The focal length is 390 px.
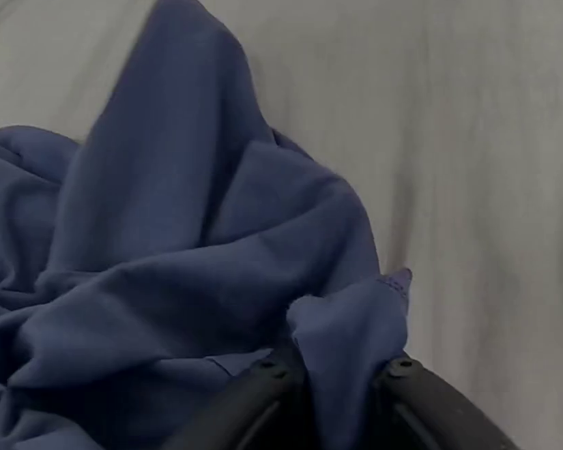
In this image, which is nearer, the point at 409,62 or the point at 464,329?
the point at 464,329

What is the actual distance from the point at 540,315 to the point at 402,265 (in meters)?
0.059

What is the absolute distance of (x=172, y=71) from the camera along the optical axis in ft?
0.557

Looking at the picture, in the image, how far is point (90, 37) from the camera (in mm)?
299

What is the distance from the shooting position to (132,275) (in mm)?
127

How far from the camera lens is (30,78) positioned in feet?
0.955

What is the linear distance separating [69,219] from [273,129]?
0.105 meters

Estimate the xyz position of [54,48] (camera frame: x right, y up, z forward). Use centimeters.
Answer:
(-22.5, 15.8, 31.0)

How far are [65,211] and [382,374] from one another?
0.138 m

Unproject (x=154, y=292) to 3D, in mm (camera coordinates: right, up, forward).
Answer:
(-44, -24, 129)

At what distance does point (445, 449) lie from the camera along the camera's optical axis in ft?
0.192

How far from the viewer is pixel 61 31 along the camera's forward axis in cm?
32.7

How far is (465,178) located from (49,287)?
18.3 cm

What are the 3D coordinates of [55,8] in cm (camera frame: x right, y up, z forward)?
(-28.9, 24.8, 37.7)

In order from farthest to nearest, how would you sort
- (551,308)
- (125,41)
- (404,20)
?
(125,41) > (404,20) > (551,308)

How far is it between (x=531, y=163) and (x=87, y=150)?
0.657 ft

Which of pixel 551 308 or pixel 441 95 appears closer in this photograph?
pixel 551 308

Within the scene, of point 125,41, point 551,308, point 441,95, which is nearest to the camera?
point 551,308

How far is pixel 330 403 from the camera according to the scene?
8.9 cm

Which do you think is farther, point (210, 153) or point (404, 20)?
point (404, 20)

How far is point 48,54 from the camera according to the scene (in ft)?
1.007

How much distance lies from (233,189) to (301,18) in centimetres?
14.9

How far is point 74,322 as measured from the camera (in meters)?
0.123
